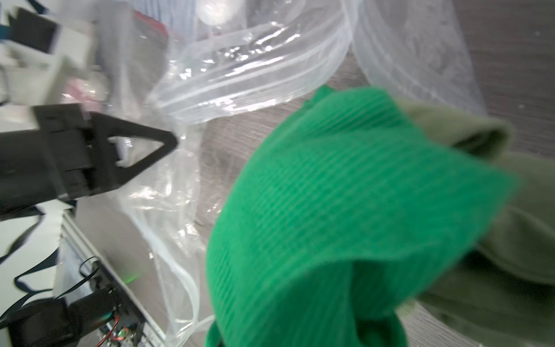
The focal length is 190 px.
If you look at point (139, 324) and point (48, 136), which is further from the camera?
point (139, 324)

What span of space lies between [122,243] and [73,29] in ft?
1.261

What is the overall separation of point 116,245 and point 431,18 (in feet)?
1.988

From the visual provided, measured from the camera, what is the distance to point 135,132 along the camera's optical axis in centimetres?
18.7

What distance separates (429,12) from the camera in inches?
6.18

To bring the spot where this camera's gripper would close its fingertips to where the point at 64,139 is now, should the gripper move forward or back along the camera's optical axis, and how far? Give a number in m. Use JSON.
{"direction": "forward", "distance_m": 0.051}

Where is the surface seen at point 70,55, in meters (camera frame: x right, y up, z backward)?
(-0.170, 0.093, -0.164)

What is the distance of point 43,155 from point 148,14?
1.012 feet

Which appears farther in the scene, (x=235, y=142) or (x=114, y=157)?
(x=235, y=142)

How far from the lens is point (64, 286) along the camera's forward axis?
55.6 centimetres

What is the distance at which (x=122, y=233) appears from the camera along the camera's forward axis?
0.412 m

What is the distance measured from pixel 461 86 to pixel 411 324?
0.191 metres

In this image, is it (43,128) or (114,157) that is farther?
(114,157)

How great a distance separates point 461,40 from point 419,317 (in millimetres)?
216

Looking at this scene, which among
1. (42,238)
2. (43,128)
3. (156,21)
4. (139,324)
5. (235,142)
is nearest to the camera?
(43,128)

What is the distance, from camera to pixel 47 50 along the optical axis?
0.155 meters

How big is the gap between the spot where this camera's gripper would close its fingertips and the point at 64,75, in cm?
23.0

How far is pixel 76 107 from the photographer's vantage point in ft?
0.512

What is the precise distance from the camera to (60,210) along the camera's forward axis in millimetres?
547

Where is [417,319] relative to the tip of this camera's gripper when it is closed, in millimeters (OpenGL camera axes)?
(129, -69, -77)

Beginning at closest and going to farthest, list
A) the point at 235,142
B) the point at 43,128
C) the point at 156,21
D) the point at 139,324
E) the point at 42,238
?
the point at 43,128
the point at 235,142
the point at 156,21
the point at 139,324
the point at 42,238

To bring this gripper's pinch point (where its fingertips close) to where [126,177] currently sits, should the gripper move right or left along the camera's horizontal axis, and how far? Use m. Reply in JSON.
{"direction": "left", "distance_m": 0.135}

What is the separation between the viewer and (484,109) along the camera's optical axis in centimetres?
14.5

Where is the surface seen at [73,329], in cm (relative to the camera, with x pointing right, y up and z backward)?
(-33.1, -24.3, -32.4)

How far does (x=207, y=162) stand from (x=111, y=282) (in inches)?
14.69

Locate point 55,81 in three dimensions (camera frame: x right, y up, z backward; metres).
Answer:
(-0.179, 0.071, -0.161)

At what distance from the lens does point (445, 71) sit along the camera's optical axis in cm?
15.4
